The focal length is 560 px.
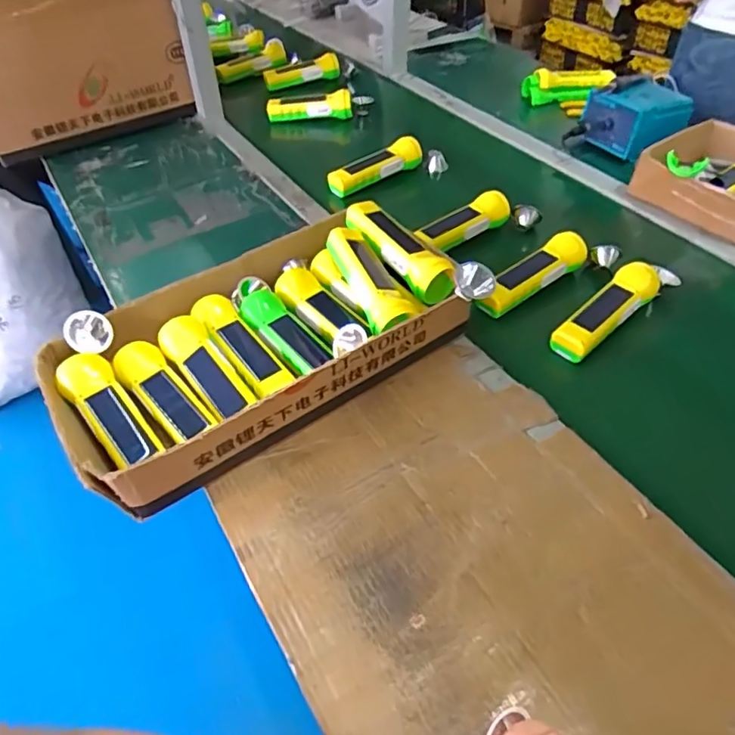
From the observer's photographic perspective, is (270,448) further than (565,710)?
Yes

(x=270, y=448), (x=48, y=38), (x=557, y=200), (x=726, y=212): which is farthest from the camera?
(x=557, y=200)

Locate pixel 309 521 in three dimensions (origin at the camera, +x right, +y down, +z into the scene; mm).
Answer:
(-52, 139, 509)

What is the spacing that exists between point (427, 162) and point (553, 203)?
28.4 centimetres

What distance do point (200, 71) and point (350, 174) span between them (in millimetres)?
406

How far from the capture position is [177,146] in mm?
1057

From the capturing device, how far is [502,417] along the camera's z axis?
581 mm

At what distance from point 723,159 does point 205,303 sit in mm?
829

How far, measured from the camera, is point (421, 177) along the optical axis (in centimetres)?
97.2

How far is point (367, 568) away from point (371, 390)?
0.197 m

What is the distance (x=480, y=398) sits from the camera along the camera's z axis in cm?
60.0

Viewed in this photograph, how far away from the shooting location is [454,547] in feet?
1.599

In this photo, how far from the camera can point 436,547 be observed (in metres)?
0.490

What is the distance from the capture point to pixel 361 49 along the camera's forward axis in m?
1.494

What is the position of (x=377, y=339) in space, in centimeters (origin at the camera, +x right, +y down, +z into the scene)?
(1.0, -2.7, 55.9)

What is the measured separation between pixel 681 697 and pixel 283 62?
4.463ft

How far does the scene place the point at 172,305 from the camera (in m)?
0.631

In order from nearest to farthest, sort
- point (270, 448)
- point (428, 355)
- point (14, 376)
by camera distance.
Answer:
point (270, 448) → point (428, 355) → point (14, 376)

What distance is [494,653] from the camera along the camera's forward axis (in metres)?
0.428

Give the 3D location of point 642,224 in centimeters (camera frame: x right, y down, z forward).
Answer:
(42.7, -22.3, 87.8)

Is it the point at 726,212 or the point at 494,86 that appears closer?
the point at 726,212

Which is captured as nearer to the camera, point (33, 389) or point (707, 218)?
point (707, 218)

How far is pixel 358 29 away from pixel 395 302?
1331mm
